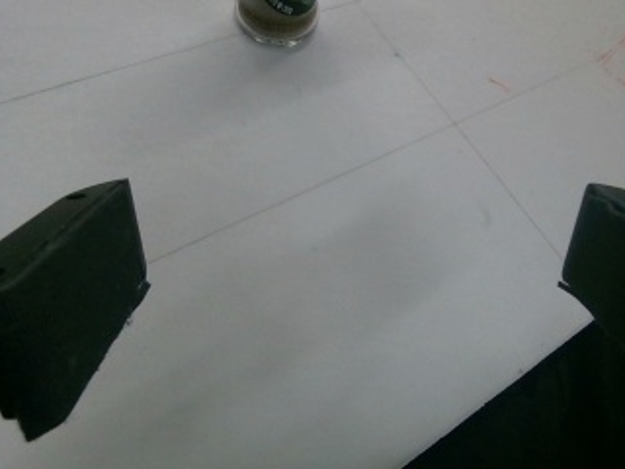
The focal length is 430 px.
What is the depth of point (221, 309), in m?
0.154
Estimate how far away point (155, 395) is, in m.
0.139
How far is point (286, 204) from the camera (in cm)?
17.6
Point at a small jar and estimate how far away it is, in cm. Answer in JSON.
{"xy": [278, 22], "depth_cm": 20.0}
